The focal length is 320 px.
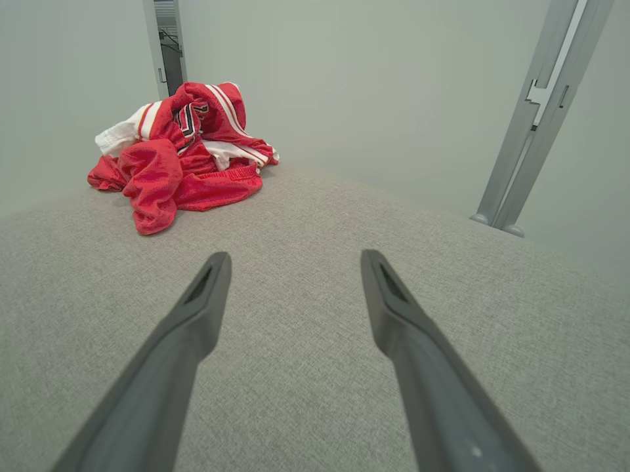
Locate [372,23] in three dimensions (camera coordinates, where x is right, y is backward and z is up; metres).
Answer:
(0.120, -0.682, 0.444)

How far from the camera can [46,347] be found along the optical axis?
0.225m

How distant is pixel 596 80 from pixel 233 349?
0.666m

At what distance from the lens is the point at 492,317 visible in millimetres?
263

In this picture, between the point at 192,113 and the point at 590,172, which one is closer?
the point at 192,113

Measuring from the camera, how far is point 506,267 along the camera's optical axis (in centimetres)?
32.3

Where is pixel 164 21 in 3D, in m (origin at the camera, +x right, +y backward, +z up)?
(-0.468, -0.952, 0.670)

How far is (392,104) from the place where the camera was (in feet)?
2.385

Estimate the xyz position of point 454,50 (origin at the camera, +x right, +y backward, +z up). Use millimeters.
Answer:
(259, -621, 346)

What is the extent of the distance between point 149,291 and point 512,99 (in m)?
0.663

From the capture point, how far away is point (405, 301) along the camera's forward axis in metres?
0.091

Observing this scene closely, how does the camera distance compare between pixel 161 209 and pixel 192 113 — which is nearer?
pixel 161 209

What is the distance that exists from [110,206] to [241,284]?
24.0cm

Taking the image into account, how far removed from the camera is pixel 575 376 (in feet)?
0.731

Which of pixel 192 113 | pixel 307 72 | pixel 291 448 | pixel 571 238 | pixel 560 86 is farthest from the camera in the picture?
pixel 307 72

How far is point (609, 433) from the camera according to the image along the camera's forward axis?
19.1cm

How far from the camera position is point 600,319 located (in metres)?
0.274

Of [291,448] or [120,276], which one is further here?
[120,276]

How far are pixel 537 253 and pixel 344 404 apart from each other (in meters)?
0.289

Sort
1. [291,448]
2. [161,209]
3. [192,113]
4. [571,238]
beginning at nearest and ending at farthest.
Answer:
1. [291,448]
2. [161,209]
3. [192,113]
4. [571,238]

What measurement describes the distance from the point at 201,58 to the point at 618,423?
118.1cm

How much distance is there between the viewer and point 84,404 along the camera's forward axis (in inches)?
7.60

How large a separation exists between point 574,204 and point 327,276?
56.1 cm
